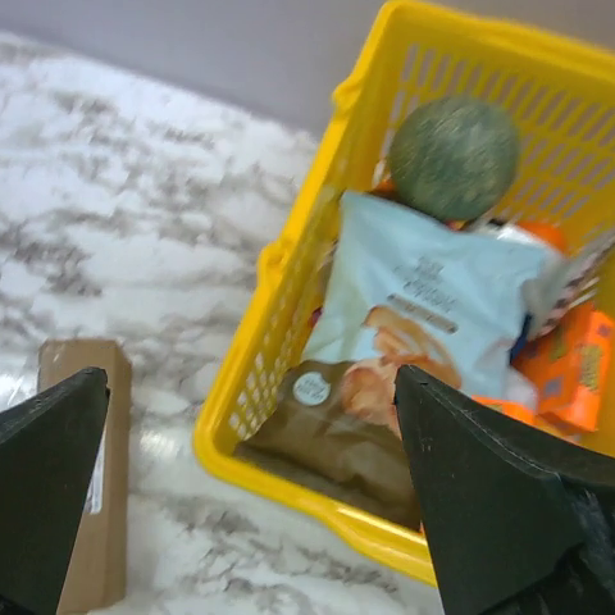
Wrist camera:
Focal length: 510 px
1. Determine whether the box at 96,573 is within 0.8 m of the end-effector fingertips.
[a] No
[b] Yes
b
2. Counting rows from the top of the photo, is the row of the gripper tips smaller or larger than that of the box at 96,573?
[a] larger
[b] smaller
b
